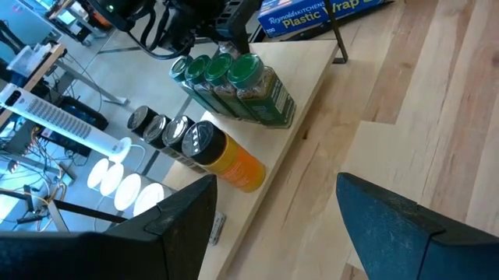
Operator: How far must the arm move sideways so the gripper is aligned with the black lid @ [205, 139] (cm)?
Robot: 5.7 cm to the left.
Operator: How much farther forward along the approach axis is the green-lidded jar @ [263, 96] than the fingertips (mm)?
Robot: Approx. 203 mm.
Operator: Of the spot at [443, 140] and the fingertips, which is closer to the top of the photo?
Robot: The spot at [443, 140].
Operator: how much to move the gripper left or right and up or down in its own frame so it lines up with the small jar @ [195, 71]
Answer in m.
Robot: 0.088 m to the left, 0.029 m up.
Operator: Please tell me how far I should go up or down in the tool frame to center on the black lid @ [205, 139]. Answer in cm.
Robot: 3.1 cm down.
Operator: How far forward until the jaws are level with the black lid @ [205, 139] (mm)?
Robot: Approx. 147 mm.
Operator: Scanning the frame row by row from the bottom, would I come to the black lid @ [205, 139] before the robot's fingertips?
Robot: No.
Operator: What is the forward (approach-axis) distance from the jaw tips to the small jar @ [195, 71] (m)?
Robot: Approx. 0.262 m.
